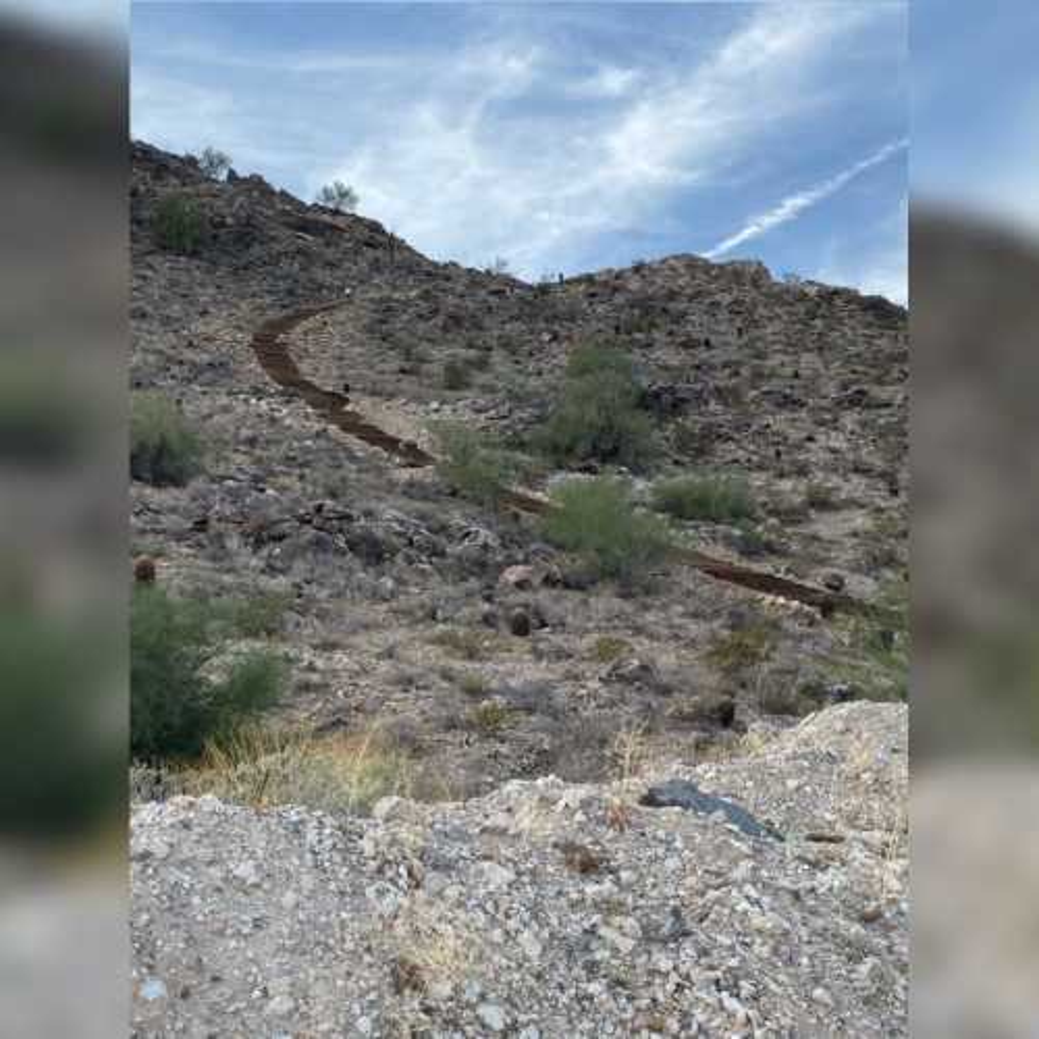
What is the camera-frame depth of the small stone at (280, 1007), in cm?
352.7
